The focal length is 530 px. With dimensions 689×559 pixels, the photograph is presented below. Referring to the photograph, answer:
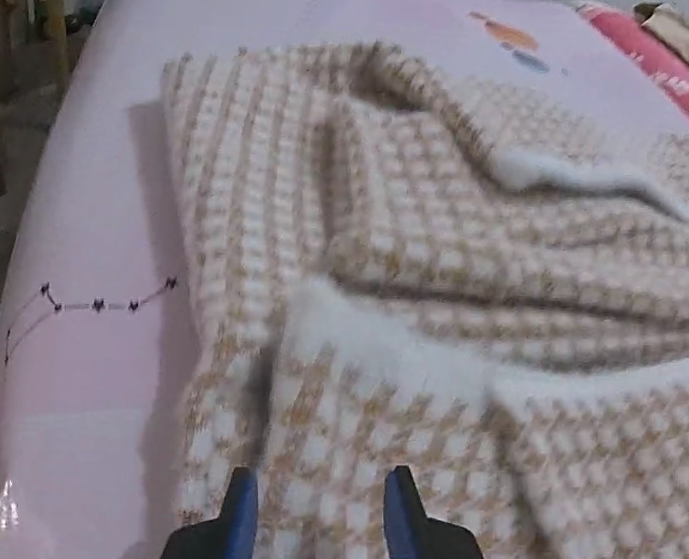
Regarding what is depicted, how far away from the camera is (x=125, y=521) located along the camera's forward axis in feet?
0.44

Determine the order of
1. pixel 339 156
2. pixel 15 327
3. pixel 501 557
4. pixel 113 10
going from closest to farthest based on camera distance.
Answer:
pixel 501 557 < pixel 15 327 < pixel 339 156 < pixel 113 10

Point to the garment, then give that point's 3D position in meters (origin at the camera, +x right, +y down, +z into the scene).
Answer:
(529, 263), at (0.072, -0.008, 0.199)

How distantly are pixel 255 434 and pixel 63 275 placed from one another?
109 mm

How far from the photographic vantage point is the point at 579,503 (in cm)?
14.6

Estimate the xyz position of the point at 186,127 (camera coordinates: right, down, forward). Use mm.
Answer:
(-68, -69, 219)

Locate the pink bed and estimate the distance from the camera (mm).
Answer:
(106, 143), 247 mm

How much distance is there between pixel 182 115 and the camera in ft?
0.73

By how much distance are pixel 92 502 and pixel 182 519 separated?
1.37 inches

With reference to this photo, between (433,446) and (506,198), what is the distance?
129 mm

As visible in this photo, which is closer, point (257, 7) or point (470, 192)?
point (470, 192)

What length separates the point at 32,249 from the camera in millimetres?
201

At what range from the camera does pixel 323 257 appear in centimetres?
19.5

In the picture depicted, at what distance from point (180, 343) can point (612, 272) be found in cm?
18.0

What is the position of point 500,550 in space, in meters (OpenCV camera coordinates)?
(0.048, 0.079, 0.137)

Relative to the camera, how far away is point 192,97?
0.23 metres

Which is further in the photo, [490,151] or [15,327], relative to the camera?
[490,151]

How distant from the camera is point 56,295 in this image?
181 mm

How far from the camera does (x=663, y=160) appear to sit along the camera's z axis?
32.1 cm
